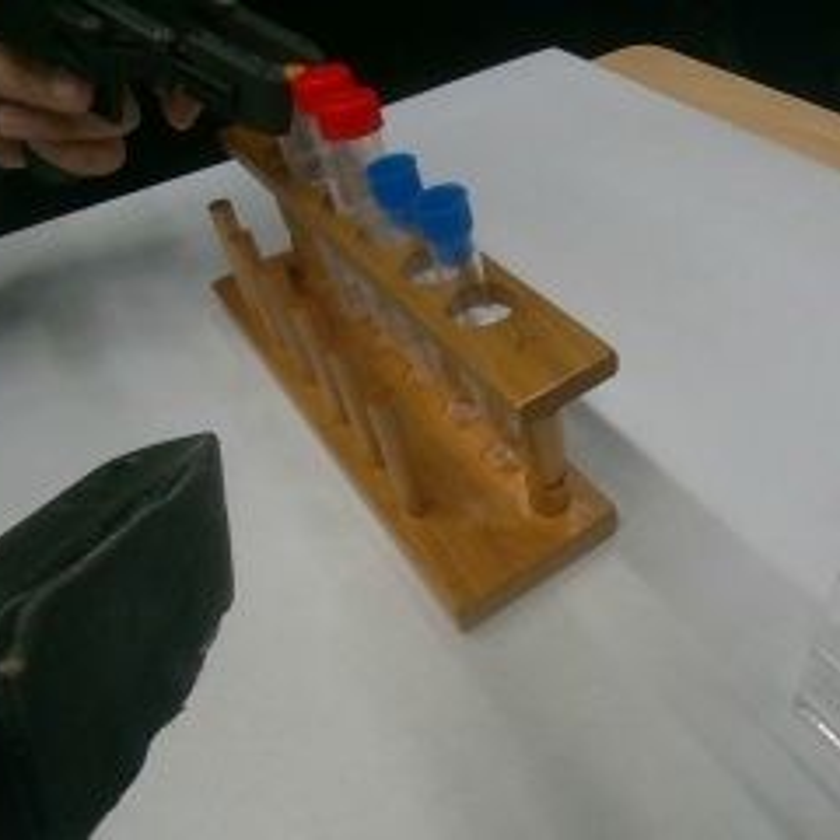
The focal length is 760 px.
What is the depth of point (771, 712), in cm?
22.6
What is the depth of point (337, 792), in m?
0.22
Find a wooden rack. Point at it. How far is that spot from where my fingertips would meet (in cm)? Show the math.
Where the fingertips would meet: at (580, 463), depth ~ 11.2 cm
Wooden rack: at (432, 397), depth ~ 31.5 cm
Forward = object depth - fingertip depth = 31.5 - 11.2 = 20.3 cm
Right of the fingertips ~ -4.5 cm
Down from the fingertips ~ -1.6 cm
Distance = sqrt(forward**2 + right**2 + down**2) = sqrt(20.3**2 + (-4.5)**2 + (-1.6)**2) = 20.9 cm
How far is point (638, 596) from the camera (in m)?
0.26
